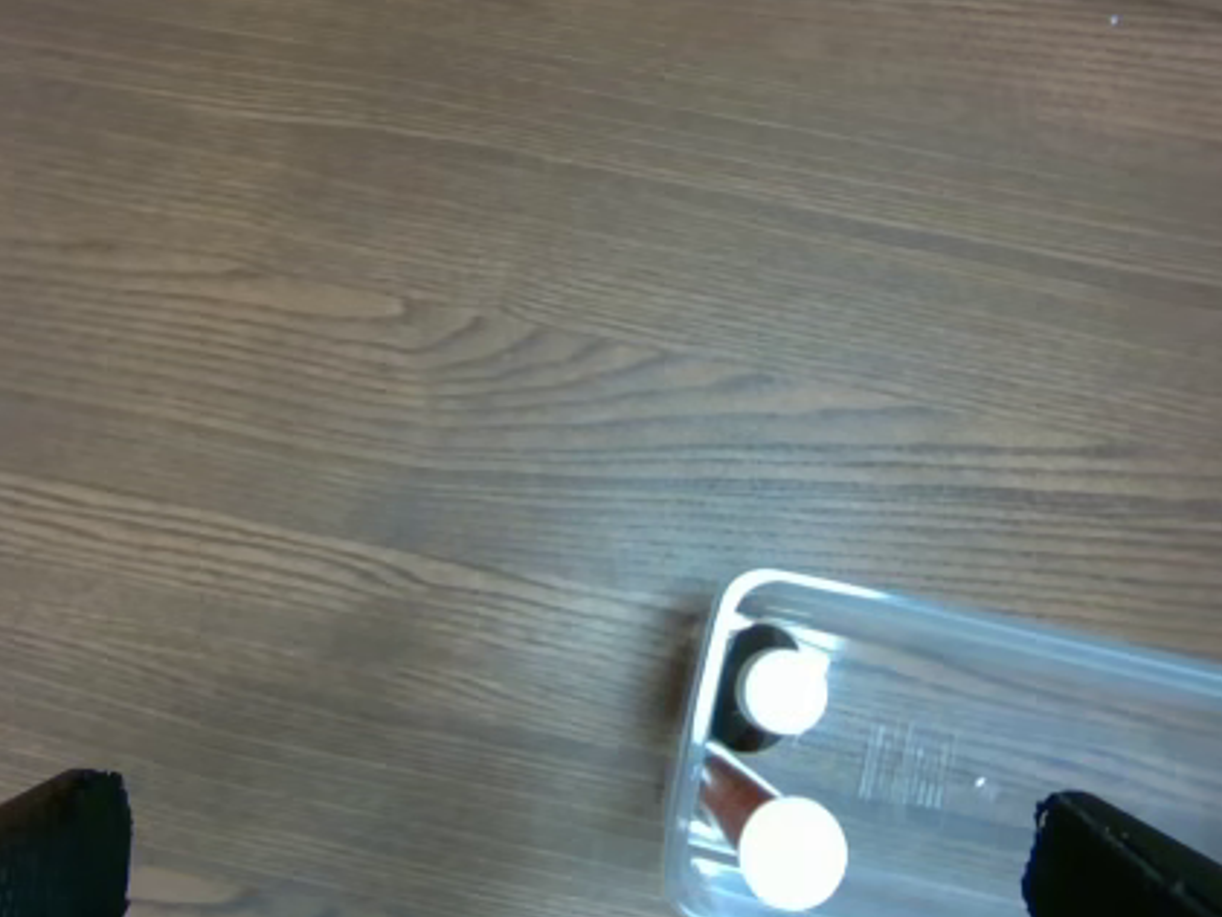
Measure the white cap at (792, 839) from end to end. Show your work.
True size ≈ 3.4 cm
Endpoints: (792, 799), (792, 909)
Size in pixels = 909 - 799 = 110 px
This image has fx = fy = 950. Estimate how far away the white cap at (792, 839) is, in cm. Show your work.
Depth = focal length × true size / size in pixels = 950 × 3.4 / 110 = 29.4 cm
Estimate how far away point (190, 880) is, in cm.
41.7
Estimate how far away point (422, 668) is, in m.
0.437
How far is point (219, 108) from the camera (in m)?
0.478
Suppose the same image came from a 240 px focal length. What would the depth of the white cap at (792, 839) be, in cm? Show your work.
Depth = focal length × true size / size in pixels = 240 × 3.4 / 110 = 7.4 cm
